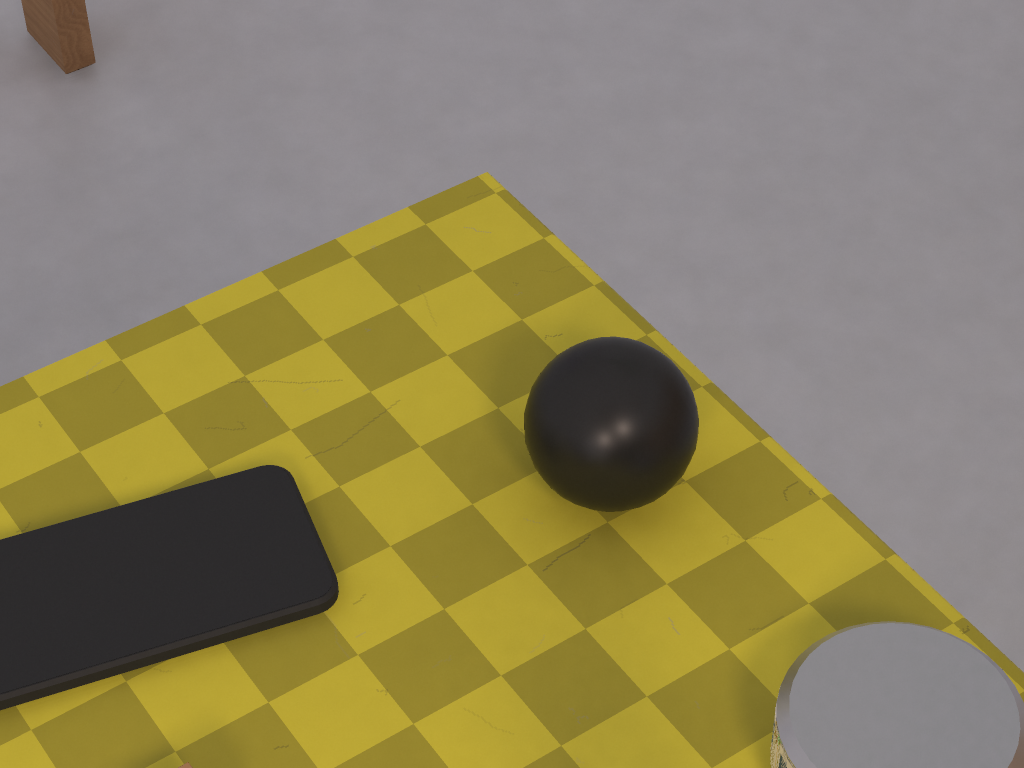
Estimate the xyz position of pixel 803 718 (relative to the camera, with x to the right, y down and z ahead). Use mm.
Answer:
(98, 112, 733)

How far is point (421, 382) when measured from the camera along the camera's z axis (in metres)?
0.897

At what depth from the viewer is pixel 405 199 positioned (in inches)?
85.92

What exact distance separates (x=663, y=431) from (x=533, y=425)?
4.9cm

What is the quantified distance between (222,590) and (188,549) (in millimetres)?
25

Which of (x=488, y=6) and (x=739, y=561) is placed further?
(x=488, y=6)

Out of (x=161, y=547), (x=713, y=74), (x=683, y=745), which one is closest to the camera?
(x=683, y=745)

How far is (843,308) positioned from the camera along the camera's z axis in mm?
2063

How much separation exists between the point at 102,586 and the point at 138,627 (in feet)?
0.082

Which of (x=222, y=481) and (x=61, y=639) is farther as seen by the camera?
(x=222, y=481)

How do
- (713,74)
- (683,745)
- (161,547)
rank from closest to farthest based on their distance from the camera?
(683,745) < (161,547) < (713,74)

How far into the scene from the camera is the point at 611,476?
80.5cm

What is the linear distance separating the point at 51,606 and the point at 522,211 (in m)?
0.290

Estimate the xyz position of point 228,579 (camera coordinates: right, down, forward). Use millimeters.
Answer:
(-105, 73, 813)

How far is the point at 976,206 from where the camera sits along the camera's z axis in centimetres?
216.6

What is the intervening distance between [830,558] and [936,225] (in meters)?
1.369

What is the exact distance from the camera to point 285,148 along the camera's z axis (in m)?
2.242

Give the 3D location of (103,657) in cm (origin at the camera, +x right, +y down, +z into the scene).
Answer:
(-14.7, 9.9, 78.8)

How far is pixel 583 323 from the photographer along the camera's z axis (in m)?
0.922

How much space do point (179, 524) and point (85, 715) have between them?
8.7 cm

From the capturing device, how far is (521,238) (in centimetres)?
96.1

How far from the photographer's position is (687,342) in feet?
6.668
